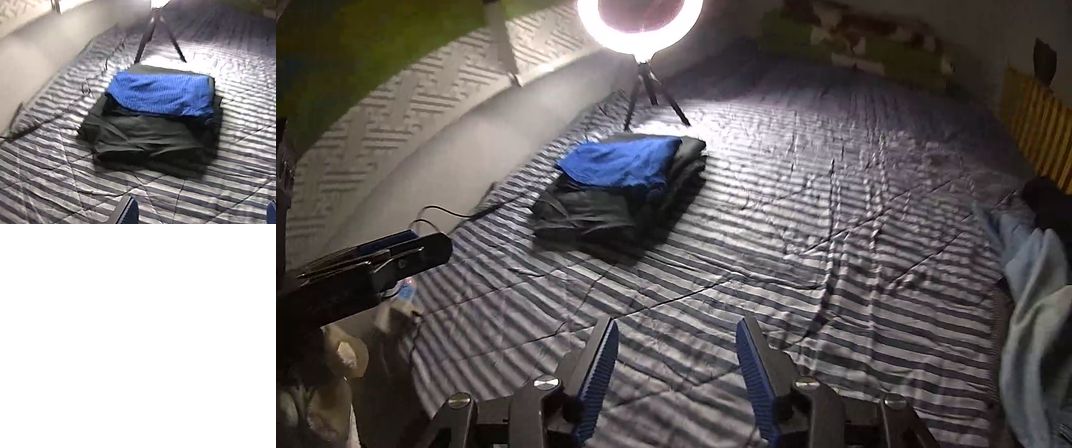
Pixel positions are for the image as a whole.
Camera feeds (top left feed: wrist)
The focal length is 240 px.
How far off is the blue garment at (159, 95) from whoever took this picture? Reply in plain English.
I'd say 18.5 inches.
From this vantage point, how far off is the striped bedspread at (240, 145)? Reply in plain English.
Roughly 16.8 inches from the viewpoint.
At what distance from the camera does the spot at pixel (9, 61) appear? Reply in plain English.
The camera is 19.3 inches from the spot at pixel (9, 61).
